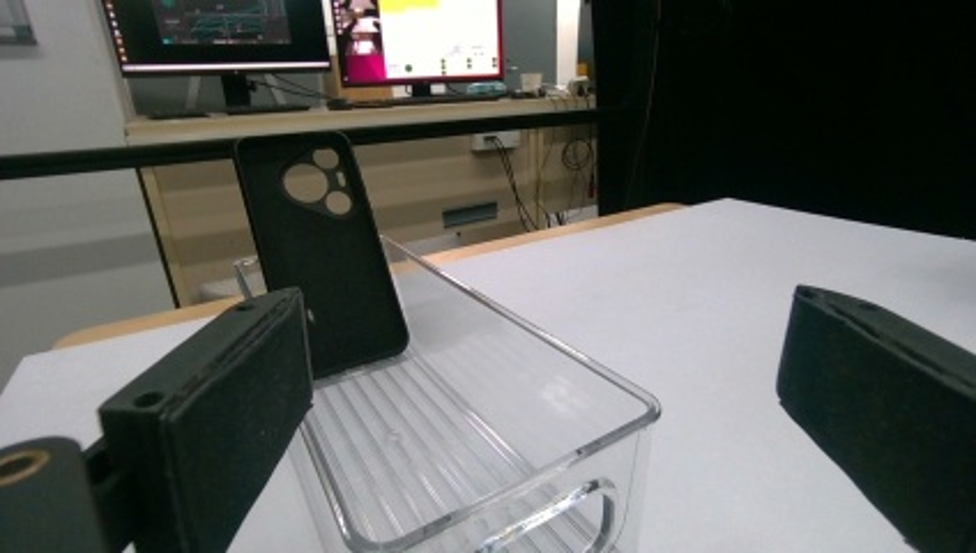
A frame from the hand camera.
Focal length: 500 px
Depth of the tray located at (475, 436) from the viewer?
25.9 centimeters
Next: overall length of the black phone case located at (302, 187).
16.4 centimeters
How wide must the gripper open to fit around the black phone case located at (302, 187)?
7.8 centimeters
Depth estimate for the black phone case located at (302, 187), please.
34.5 centimeters
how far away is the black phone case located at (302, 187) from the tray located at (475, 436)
20.7 centimeters
